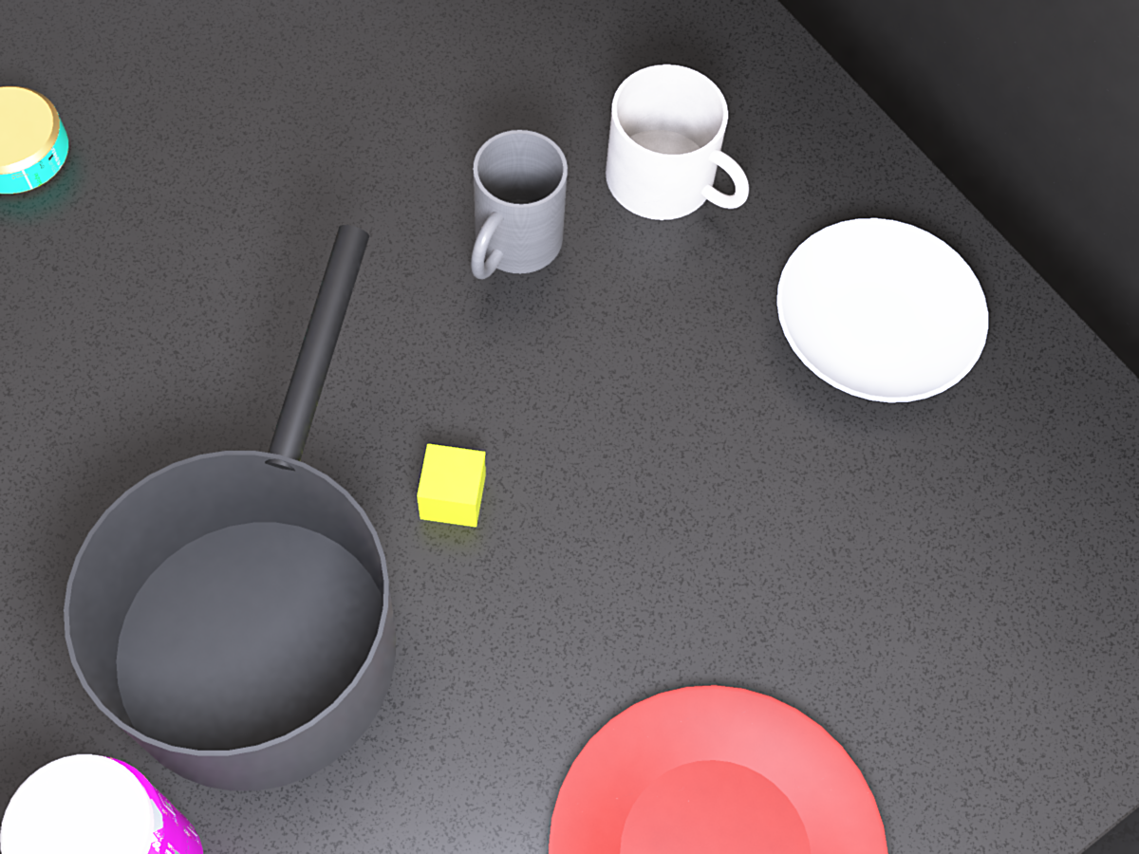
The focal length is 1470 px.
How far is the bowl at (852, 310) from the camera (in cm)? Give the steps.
Actual span ≈ 16.0 cm
Endpoints: (778, 310), (986, 310)
Span in the image = 986 − 778 = 208 px
Depth = focal length × actual span ÷ span in the image = 1470 × 16.0 ÷ 208 = 113.1 cm
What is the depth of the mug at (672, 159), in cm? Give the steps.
Actual span ≈ 11.8 cm
Endpoints: (656, 65), (683, 215)
Span in the image = √((683 − 656)² + (215 − 65)²) = 152 px
Depth = focal length × actual span ÷ span in the image = 1470 × 11.8 ÷ 152 = 114.1 cm
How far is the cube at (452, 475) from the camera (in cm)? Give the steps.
Actual span ≈ 5.4 cm
Endpoints: (446, 522), (456, 449)
Span in the image = √((456 − 446)² + (522 − 449)²) = 74 px
Depth = focal length × actual span ÷ span in the image = 1470 × 5.4 ÷ 74 = 107.3 cm
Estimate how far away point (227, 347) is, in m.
1.121
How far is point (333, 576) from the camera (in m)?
1.041
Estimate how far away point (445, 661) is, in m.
1.022
